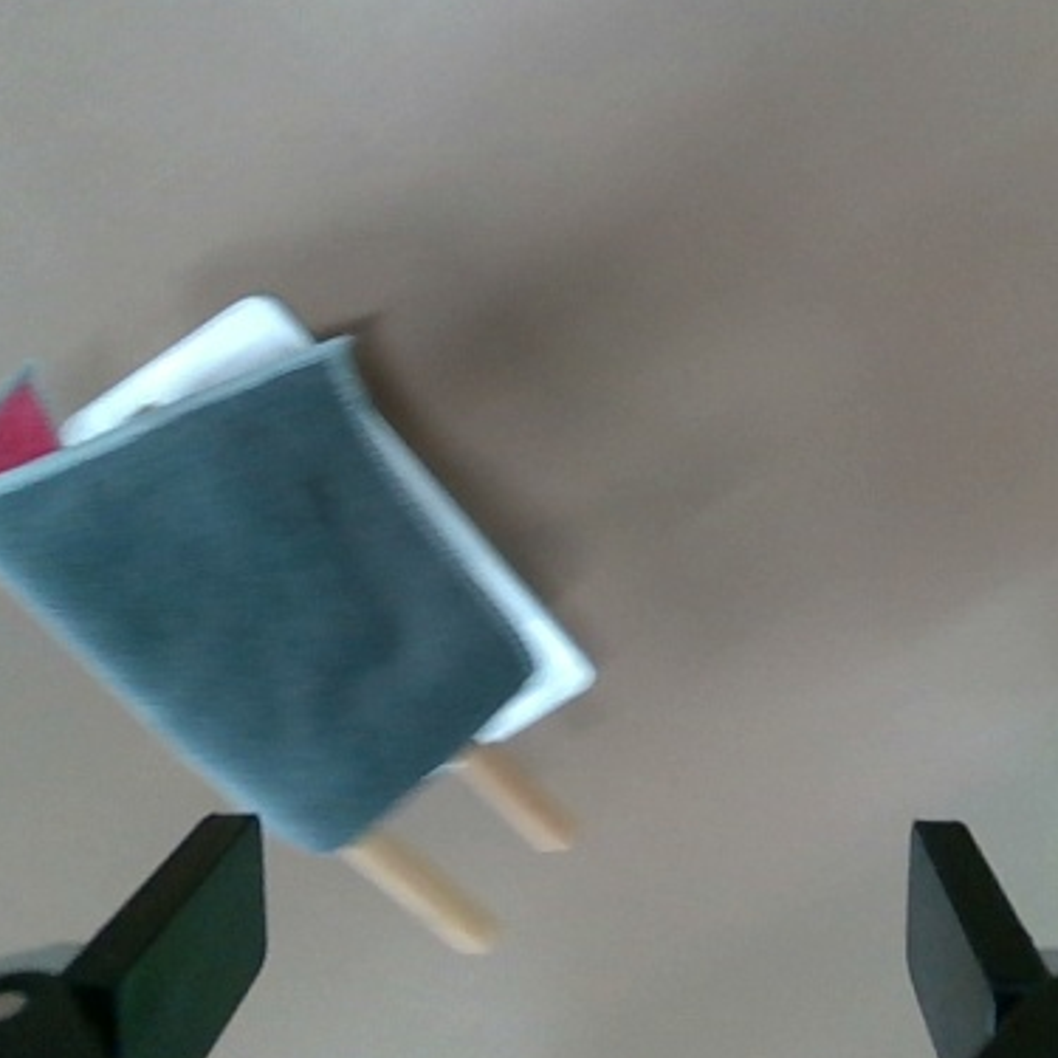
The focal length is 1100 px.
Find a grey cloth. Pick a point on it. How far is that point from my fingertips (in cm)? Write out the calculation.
Where the fingertips would meet: pixel (594, 840), depth ≈ 16.4 cm
Grey cloth: pixel (224, 554), depth ≈ 35.8 cm
Ahead = object depth - fingertip depth = 35.8 - 16.4 = 19.4 cm
Right of the fingertips ≈ -13.4 cm
Down from the fingertips ≈ -2.0 cm
Distance = sqrt(ahead^2 + right^2 + down^2) = sqrt(19.4^2 + (-13.4)^2 + (-2.0)^2) = 23.7 cm
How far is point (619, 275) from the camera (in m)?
0.458
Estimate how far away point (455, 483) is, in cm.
48.7
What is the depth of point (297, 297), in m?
0.443
